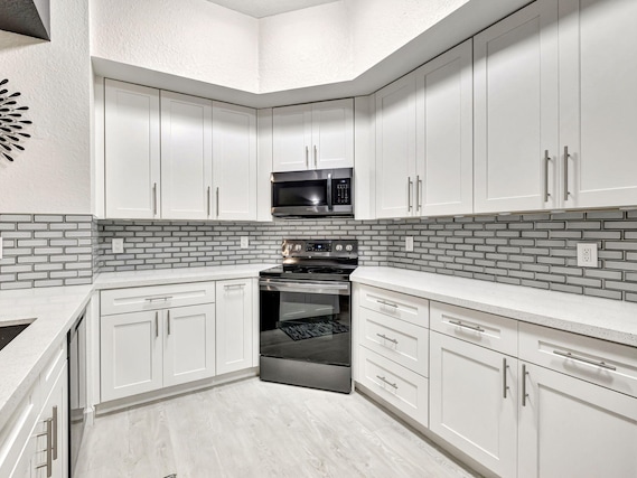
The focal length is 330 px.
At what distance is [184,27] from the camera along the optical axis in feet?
7.48

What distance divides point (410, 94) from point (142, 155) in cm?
199

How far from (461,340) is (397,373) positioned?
57 centimetres

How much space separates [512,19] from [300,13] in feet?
4.93

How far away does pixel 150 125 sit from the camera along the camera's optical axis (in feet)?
7.96

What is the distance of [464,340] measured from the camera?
1.67 metres

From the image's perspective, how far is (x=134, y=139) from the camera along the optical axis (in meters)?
2.37

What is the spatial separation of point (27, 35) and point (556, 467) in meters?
3.26

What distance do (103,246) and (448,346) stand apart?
8.39ft

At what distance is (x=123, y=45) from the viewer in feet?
6.79

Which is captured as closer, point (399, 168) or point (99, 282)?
point (99, 282)

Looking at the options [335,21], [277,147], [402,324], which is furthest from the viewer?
[277,147]

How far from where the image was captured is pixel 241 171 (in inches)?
112

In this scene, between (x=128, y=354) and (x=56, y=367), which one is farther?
(x=128, y=354)

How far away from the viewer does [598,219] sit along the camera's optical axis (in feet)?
5.43

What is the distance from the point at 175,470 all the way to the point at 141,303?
104 cm

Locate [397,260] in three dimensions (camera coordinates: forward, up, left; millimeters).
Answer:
(2927, -186, -689)

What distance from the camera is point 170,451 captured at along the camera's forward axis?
1808mm

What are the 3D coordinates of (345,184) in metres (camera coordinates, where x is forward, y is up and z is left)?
(2.72, 0.45, -0.22)

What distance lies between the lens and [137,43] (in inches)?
83.2

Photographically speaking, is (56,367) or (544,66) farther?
(544,66)

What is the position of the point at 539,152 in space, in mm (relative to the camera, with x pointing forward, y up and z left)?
(1610, 405, -1033)

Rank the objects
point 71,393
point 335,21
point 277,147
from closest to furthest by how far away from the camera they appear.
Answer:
point 71,393
point 335,21
point 277,147
